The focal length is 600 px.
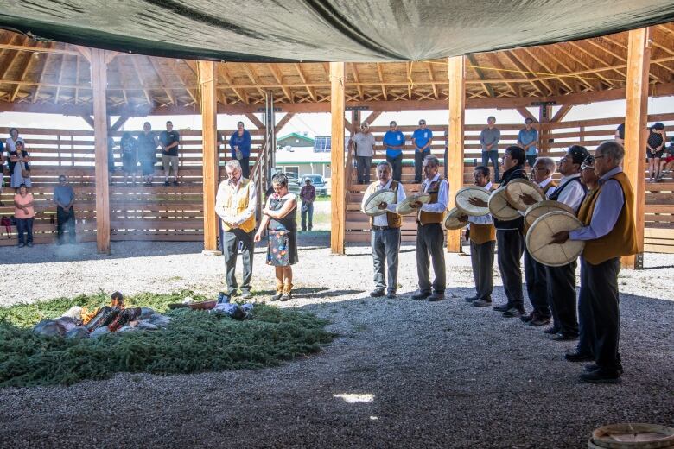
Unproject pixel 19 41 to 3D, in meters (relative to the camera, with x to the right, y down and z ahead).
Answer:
(-7.43, -4.27, 14.02)

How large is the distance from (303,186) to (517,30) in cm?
1311

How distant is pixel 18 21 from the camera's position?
2.93 meters

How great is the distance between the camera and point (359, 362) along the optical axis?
14.9 feet

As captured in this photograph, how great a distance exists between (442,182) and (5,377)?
463cm

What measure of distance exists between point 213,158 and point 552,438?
30.0ft

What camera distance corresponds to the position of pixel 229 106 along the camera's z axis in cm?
1831

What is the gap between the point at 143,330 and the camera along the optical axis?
201 inches

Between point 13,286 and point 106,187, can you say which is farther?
point 106,187

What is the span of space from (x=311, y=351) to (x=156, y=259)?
6.87m

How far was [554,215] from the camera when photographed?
3996 millimetres

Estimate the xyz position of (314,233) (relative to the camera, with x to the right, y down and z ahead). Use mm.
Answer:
(-589, 243, 16031)

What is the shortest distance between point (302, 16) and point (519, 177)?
10.9ft

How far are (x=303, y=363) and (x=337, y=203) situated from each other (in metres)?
6.80

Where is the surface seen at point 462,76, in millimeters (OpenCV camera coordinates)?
(2308, -2720, 11000)

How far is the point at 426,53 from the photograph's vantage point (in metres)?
3.97

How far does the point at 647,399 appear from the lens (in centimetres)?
360

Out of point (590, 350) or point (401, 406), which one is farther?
point (590, 350)

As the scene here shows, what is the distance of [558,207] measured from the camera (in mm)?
4254

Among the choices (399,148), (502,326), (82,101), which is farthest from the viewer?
(82,101)

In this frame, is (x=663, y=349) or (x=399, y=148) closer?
(x=663, y=349)

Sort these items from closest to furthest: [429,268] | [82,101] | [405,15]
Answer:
[405,15]
[429,268]
[82,101]

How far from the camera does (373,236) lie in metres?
7.32
